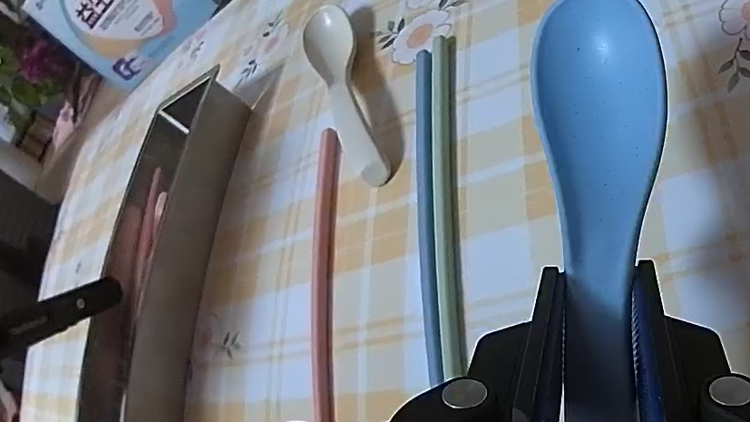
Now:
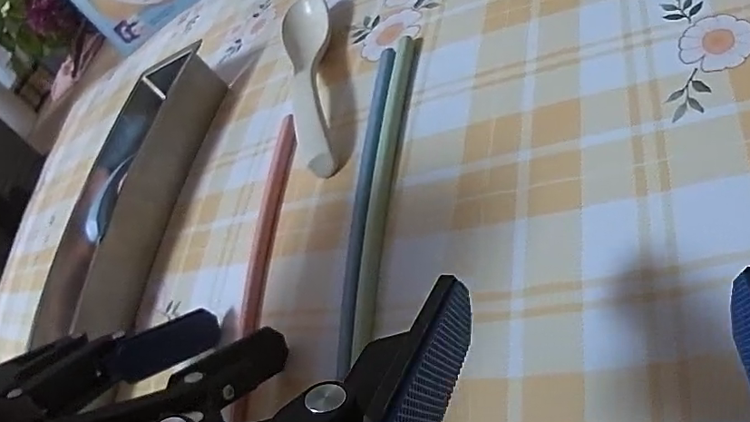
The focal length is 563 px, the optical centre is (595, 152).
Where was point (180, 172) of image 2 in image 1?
[215, 201]
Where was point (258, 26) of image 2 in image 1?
[271, 45]
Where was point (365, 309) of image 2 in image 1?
[449, 310]
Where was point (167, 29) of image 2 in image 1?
[170, 60]
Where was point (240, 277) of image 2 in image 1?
[304, 297]
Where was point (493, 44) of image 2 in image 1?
[533, 34]
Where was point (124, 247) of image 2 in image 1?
[170, 285]
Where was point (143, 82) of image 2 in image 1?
[160, 115]
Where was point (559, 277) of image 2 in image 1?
[645, 252]
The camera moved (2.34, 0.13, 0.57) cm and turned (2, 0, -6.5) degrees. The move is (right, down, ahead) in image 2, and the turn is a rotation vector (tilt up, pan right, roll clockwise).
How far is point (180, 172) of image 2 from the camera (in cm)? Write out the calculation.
Match in image 1: (215, 201)
Lens distortion: too large to triangulate
Depth ≈ 28.2 cm
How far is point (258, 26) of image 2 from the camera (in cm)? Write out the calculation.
Match in image 1: (271, 45)
Lens distortion: too large to triangulate
Depth ≈ 37.0 cm
